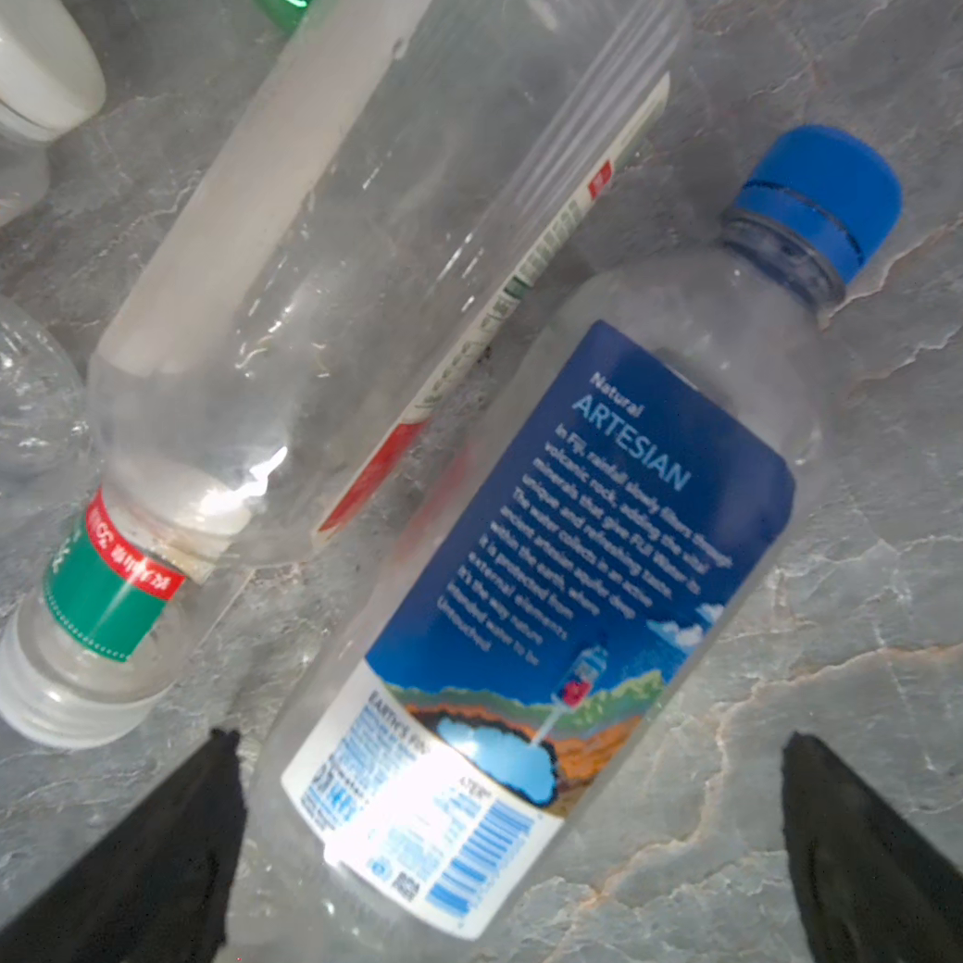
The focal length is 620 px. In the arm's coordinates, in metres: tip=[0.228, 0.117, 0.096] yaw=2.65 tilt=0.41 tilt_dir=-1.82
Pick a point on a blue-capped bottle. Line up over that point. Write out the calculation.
Blue-capped bottle: at (603, 526)
Spot straight below the gripper: (514, 706)
Offset right in the picture ≈ 0.015 m
Offset up in the picture ≈ 0.031 m
Picture right, in the arm's axes = (cos(yaw), sin(yaw)) = (cos(2.65), sin(2.65)) = (-0.882, 0.472)
Picture up, in the arm's axes = (-sin(yaw), cos(yaw)) = (-0.472, -0.882)
Move = offset right · picture right + offset up · picture up = 0.015 · (-0.882, 0.472) + 0.031 · (-0.472, -0.882) = (-0.028, -0.020) m
New position = tip + move = (0.228, 0.117) + (-0.028, -0.020) = (0.200, 0.097) m
Length of the move = √((-0.028)² + (-0.020)²) = 0.034 m
Already lined up (within 0.02 m)? 0.034 ≥ 0.02, so no
